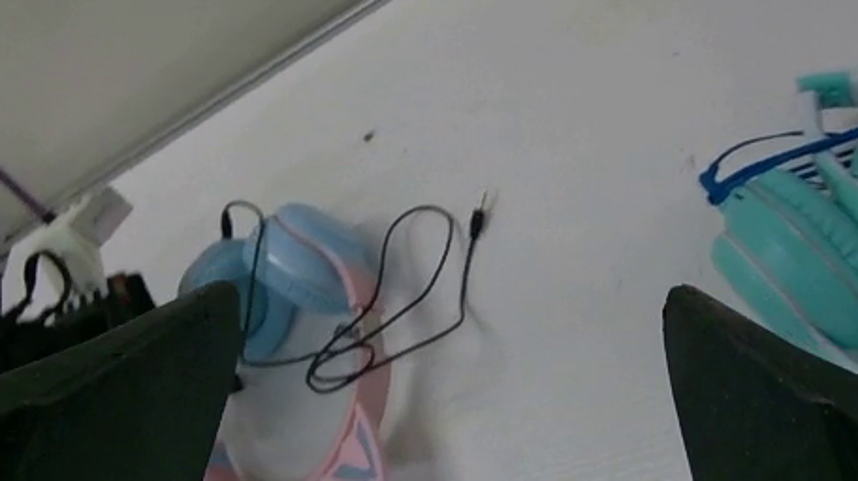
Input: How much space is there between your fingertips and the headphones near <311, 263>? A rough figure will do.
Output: approximately 36 cm
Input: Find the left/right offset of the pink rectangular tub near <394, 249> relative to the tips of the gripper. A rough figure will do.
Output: can't see any pink rectangular tub
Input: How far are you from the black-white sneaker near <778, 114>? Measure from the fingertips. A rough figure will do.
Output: not in the image
